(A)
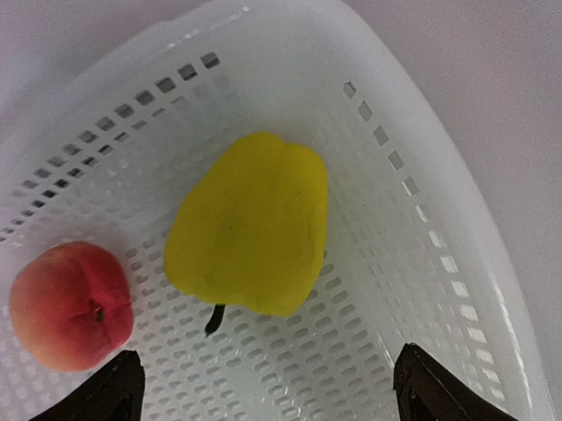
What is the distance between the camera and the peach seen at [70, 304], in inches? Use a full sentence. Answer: The range from the camera to the peach seen at [70, 304] is 5.2 inches.
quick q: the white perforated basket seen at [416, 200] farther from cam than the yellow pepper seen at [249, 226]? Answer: no
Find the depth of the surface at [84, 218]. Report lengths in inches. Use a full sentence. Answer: In camera coordinates, the surface at [84, 218] has a depth of 6.7 inches.
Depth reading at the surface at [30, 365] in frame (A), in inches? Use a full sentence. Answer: The surface at [30, 365] in frame (A) sits 5.6 inches from the camera.
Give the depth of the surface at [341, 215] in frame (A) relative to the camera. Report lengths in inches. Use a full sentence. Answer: Seen from the camera, the surface at [341, 215] in frame (A) lies at a depth of 6.9 inches.
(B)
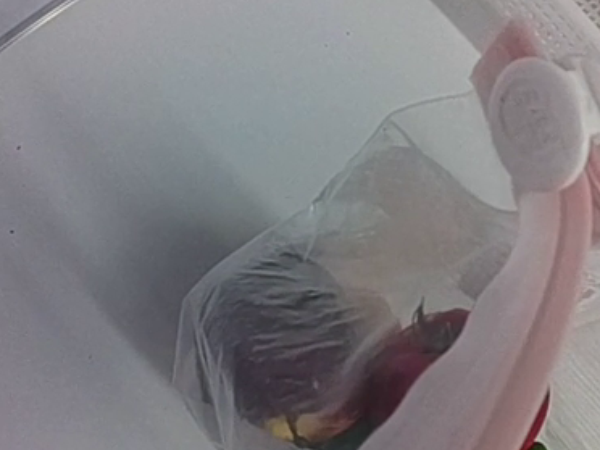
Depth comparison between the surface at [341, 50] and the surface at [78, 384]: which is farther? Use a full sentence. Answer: In terms of distance to the camera, between the surface at [341, 50] and the surface at [78, 384] the larger belongs to the surface at [341, 50].
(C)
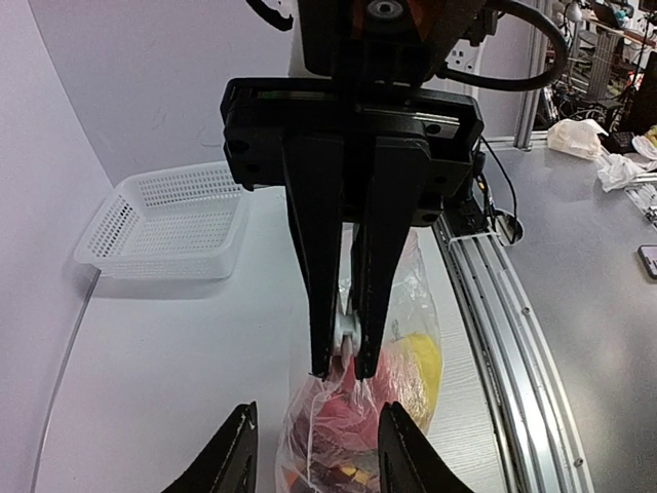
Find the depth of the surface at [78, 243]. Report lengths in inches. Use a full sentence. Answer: From where the picture was taken, the surface at [78, 243] is about 25.5 inches away.
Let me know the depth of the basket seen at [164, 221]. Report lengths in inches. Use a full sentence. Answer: In this image, the depth of the basket seen at [164, 221] is roughly 29.5 inches.
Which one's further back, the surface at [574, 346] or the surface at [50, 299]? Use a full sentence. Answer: Of the surface at [574, 346] and the surface at [50, 299], the more remote from the camera is the surface at [50, 299].
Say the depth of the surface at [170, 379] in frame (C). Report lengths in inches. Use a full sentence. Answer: The range from the camera to the surface at [170, 379] in frame (C) is 18.9 inches.
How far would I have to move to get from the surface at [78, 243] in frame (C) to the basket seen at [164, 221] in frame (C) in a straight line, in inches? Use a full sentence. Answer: The distance from the surface at [78, 243] in frame (C) to the basket seen at [164, 221] in frame (C) is 8.3 inches.
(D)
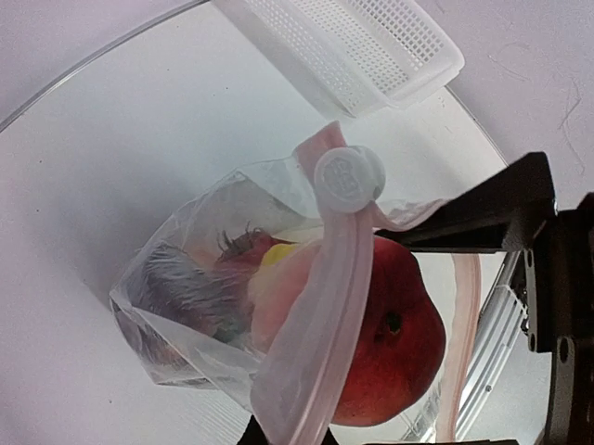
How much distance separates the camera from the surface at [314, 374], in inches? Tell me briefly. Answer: The surface at [314, 374] sits 2.9 inches from the camera.
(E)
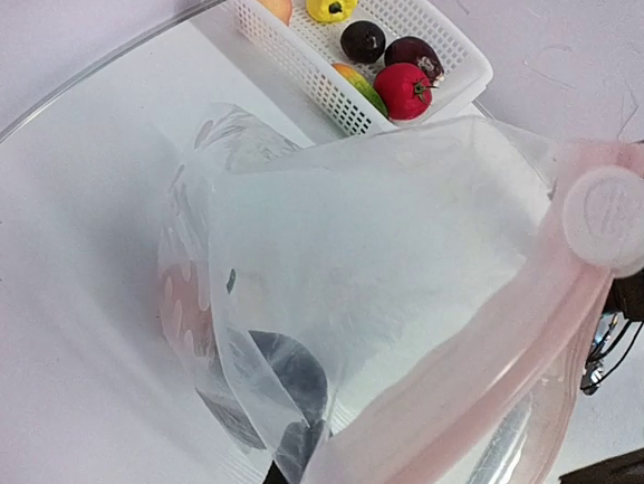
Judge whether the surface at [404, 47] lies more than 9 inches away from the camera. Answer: yes
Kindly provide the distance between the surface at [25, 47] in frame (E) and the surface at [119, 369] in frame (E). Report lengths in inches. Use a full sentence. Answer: The distance from the surface at [25, 47] in frame (E) to the surface at [119, 369] in frame (E) is 14.6 inches.
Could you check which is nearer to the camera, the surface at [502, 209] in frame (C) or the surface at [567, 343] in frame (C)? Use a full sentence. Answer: Looking at the surface at [502, 209] in frame (C) and the surface at [567, 343] in frame (C), the camera sits closer to the surface at [567, 343] in frame (C).
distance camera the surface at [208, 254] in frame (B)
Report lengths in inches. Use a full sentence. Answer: The camera is separated from the surface at [208, 254] in frame (B) by 14.4 inches.
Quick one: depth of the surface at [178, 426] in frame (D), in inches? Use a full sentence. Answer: Seen from the camera, the surface at [178, 426] in frame (D) lies at a depth of 11.4 inches.
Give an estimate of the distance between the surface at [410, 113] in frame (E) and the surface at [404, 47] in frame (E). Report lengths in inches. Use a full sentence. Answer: Between the surface at [410, 113] in frame (E) and the surface at [404, 47] in frame (E), the distance is 4.4 inches.
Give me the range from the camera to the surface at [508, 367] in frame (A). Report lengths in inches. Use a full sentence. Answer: From the look of it, the surface at [508, 367] in frame (A) is 3.2 inches from the camera.
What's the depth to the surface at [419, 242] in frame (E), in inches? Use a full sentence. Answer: The distance between the lens and the surface at [419, 242] in frame (E) is 15.6 inches.
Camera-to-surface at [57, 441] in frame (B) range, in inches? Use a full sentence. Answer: Looking through the camera, the surface at [57, 441] in frame (B) is about 12.7 inches away.
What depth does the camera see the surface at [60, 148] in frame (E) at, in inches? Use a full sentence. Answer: The surface at [60, 148] in frame (E) lies at roughly 14.1 inches from the camera.
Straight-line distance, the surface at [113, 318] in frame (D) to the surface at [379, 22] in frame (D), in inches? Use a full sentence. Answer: As the crow flies, the surface at [113, 318] in frame (D) to the surface at [379, 22] in frame (D) is 25.1 inches.
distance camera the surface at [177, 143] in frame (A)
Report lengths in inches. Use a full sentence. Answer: From the look of it, the surface at [177, 143] in frame (A) is 6.4 inches from the camera.
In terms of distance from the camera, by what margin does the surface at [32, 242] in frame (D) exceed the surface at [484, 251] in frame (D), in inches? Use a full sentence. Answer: The additional distance from the camera to the surface at [32, 242] in frame (D), beyond the surface at [484, 251] in frame (D), is 6.0 inches.
